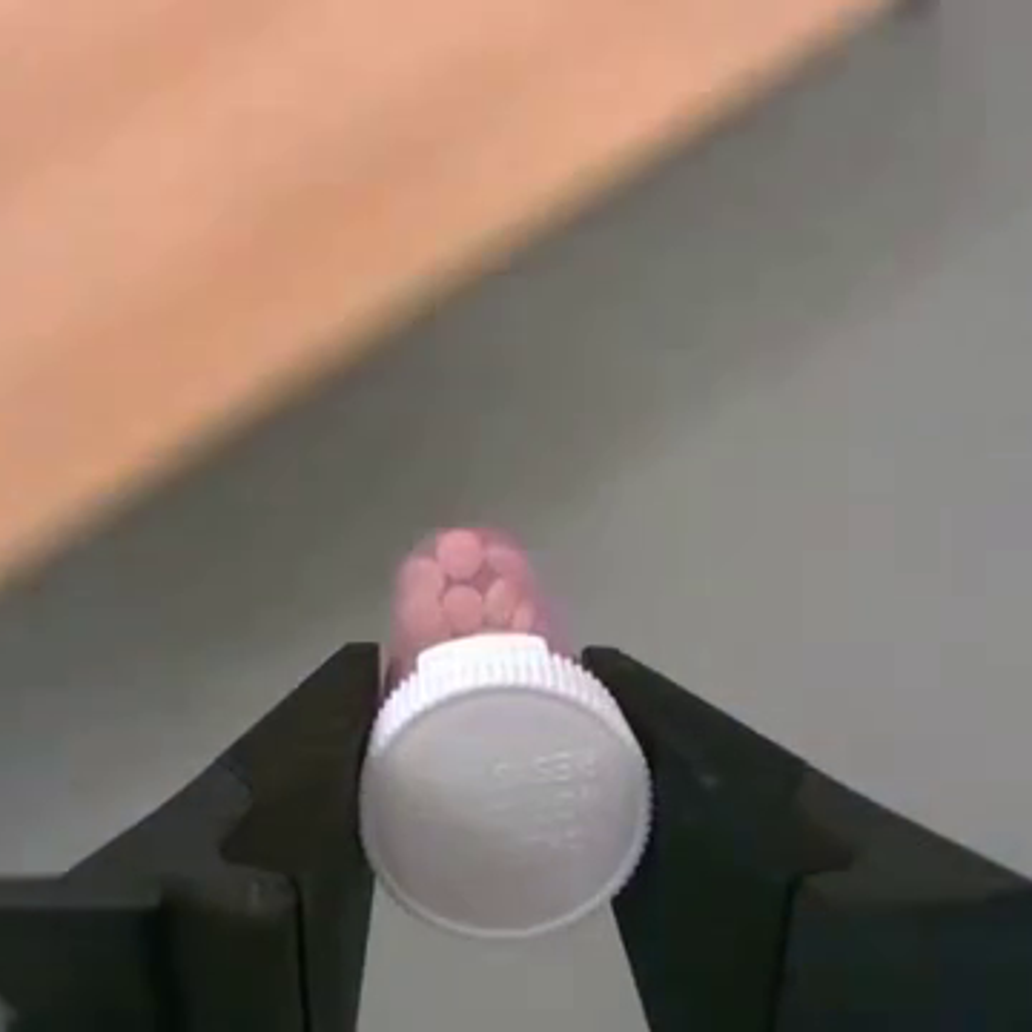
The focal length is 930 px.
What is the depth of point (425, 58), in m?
0.16
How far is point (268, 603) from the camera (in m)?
0.23
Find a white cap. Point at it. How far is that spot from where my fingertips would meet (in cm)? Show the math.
Where the fingertips would meet: at (483, 687), depth ~ 11.0 cm
White cap: at (508, 775), depth ~ 8.0 cm
Forward = object depth - fingertip depth = 8.0 - 11.0 = -3.0 cm
Right of the fingertips ~ -0.1 cm
Down from the fingertips ~ 0.2 cm
Distance = sqrt(forward**2 + right**2 + down**2) = sqrt((-3.0)**2 + (-0.1)**2 + 0.2**2) = 3.0 cm
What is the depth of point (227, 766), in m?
0.07
